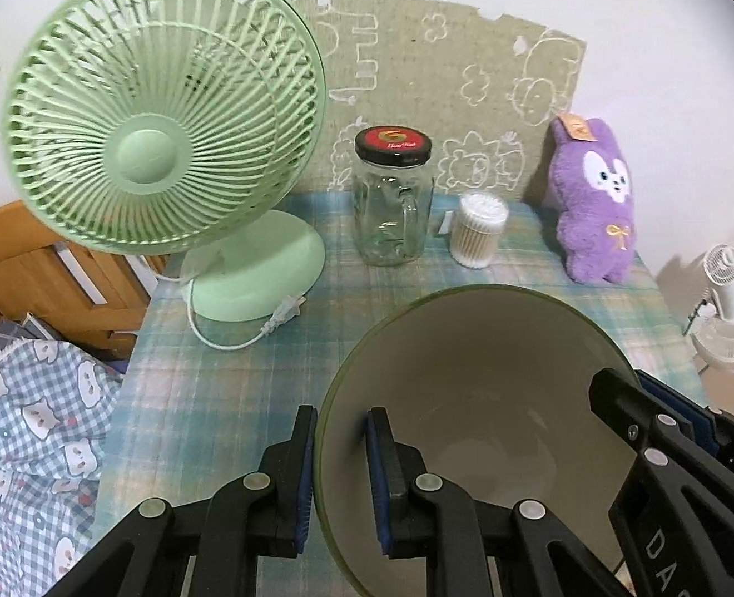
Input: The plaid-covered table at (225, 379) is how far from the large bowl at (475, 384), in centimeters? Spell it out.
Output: twenty-three centimetres
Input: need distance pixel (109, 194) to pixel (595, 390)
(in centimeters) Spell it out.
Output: twenty-six centimetres
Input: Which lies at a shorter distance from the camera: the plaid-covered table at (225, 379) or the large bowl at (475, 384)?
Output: the large bowl
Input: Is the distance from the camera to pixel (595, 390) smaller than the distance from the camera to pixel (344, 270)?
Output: yes
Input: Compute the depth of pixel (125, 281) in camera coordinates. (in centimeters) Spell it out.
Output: fifty centimetres
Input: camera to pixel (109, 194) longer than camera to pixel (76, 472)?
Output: no
